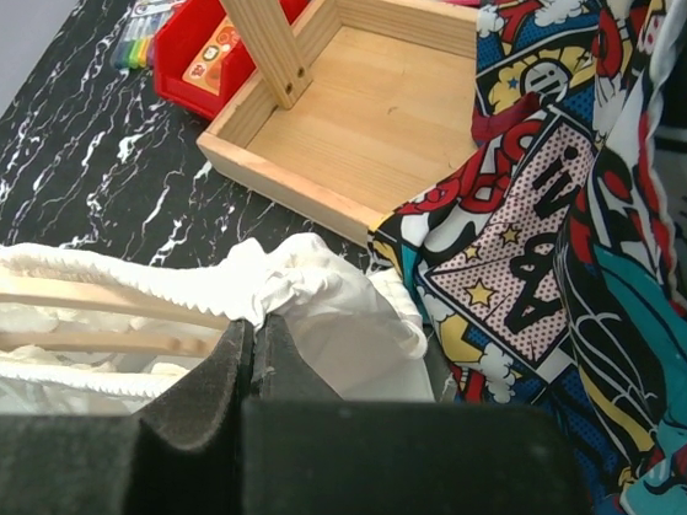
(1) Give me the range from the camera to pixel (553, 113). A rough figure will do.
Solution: The camera is 37 cm from pixel (553, 113).
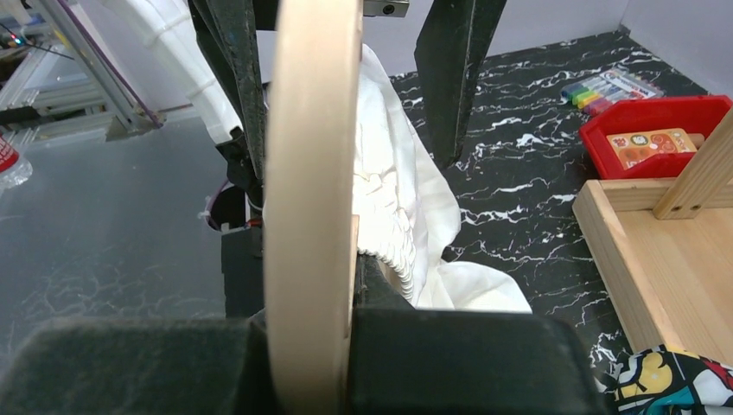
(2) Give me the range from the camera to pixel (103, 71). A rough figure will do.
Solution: The camera is 62 cm from pixel (103, 71).
